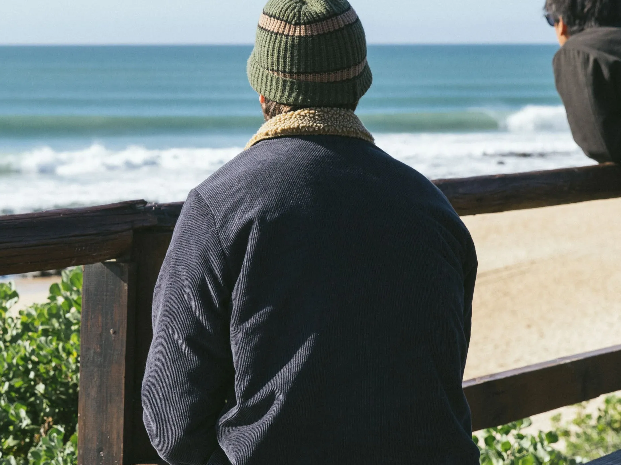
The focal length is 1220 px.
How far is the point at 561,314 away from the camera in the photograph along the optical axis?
16015 mm

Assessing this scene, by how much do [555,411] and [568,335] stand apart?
402 centimetres

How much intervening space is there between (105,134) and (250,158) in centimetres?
4127

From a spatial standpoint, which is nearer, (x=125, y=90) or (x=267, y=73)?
(x=267, y=73)

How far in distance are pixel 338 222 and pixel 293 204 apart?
7 cm

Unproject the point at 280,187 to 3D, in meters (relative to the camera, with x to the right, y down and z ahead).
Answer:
(-0.04, -0.06, 1.71)

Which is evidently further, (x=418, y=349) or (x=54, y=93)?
(x=54, y=93)

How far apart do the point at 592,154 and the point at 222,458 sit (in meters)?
2.49

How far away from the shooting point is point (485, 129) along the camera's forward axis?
46198 mm

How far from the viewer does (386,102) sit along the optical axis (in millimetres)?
57508

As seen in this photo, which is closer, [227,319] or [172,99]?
[227,319]

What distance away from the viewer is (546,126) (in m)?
47.2

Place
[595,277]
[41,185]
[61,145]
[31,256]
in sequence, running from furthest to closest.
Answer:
[61,145], [41,185], [595,277], [31,256]

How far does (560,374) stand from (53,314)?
161cm

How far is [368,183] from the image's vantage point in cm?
176

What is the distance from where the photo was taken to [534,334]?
14.9 meters

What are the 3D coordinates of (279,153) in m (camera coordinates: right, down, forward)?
(-0.04, -0.11, 1.75)

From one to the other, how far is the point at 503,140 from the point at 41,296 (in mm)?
28529

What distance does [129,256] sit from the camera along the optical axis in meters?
2.57

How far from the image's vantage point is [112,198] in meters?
24.6

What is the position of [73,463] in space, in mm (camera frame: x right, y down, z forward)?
(-668, 657, 3432)

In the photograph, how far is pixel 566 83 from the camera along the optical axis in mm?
4003

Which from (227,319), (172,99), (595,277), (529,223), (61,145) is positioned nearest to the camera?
(227,319)
